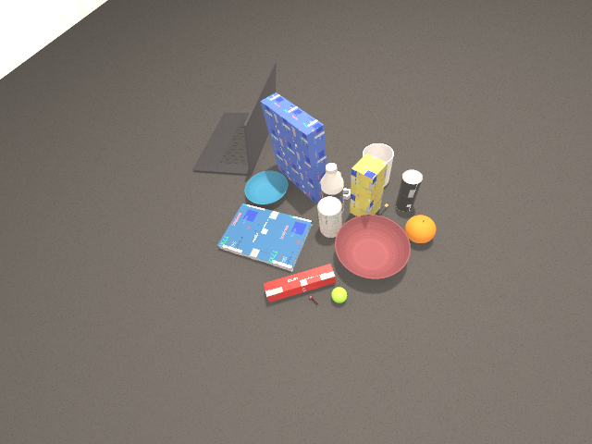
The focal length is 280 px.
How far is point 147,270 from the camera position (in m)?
0.874

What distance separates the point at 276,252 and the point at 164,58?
1.568 m

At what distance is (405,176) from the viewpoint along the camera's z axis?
770mm

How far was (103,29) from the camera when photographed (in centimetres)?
213.5

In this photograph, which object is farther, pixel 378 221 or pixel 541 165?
pixel 541 165

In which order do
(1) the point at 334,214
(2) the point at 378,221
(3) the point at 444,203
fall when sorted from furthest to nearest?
(3) the point at 444,203
(2) the point at 378,221
(1) the point at 334,214

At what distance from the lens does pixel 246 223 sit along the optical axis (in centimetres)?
89.6

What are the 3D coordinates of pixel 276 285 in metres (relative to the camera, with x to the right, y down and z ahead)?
(-0.052, 0.166, 0.741)

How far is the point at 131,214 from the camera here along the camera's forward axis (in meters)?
1.018

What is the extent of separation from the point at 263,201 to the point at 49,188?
92.8 centimetres

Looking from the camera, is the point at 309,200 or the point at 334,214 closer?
the point at 334,214

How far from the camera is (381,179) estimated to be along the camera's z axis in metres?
0.753

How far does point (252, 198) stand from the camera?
958 mm

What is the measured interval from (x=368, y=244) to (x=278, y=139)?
41.5 cm

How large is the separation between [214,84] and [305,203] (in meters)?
0.935

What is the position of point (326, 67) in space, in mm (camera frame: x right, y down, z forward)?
(147, -755, 1389)

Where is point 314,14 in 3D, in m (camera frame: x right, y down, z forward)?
(0.112, -1.290, 1.759)

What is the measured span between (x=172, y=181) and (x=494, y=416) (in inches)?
45.22

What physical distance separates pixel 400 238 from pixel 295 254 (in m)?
0.294

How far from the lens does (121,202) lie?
1.060m

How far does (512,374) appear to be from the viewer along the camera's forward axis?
0.601m

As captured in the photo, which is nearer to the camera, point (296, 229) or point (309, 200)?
point (296, 229)

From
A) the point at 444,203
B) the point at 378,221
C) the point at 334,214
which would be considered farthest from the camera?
the point at 444,203
